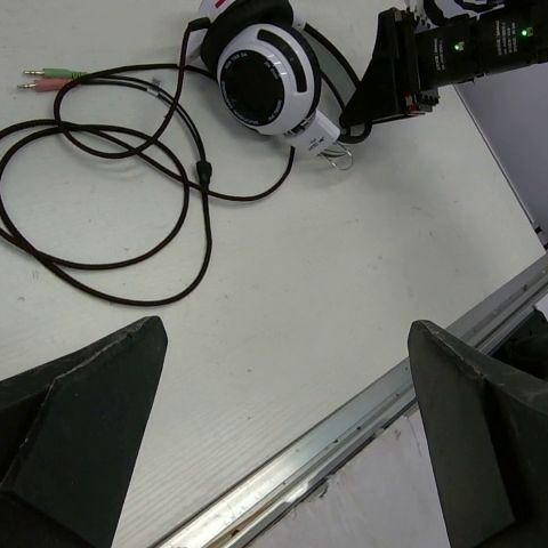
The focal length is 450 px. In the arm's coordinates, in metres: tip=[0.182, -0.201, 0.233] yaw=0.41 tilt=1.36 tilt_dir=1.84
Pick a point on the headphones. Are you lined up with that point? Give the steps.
Headphones: at (270, 59)
Spot straight below the gripper: (133, 409)
Gap right in the image ≈ 0.045 m
Gap up in the image ≈ 0.272 m
Image right, in the arm's axes = (cos(yaw), sin(yaw)) = (cos(0.41), sin(0.41)) = (0.917, 0.399)
Image up, in the arm's axes = (-sin(yaw), cos(yaw)) = (-0.399, 0.917)
Move = gap right × image right + gap up × image up = 0.045 × (0.917, 0.399) + 0.272 × (-0.399, 0.917) = (-0.067, 0.267) m
Target = tip + move = (0.182, -0.201) + (-0.067, 0.267) = (0.115, 0.066) m
Distance to move = √((-0.067)² + 0.267²) = 0.275 m
Lined up (within 0.02 m)? 0.275 ≥ 0.02, so no
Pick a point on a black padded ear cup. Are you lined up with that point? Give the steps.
Black padded ear cup: at (226, 23)
Spot straight below the gripper: (133, 409)
Gap right in the image ≈ 0.010 m
Gap up in the image ≈ 0.315 m
Image right, in the arm's axes = (cos(yaw), sin(yaw)) = (cos(0.41), sin(0.41)) = (0.917, 0.399)
Image up, in the arm's axes = (-sin(yaw), cos(yaw)) = (-0.399, 0.917)
Move = gap right × image right + gap up × image up = 0.010 × (0.917, 0.399) + 0.315 × (-0.399, 0.917) = (-0.117, 0.293) m
Target = tip + move = (0.182, -0.201) + (-0.117, 0.293) = (0.065, 0.092) m
Distance to move = √((-0.117)² + 0.293²) = 0.315 m
Lined up (within 0.02 m)? 0.315 ≥ 0.02, so no
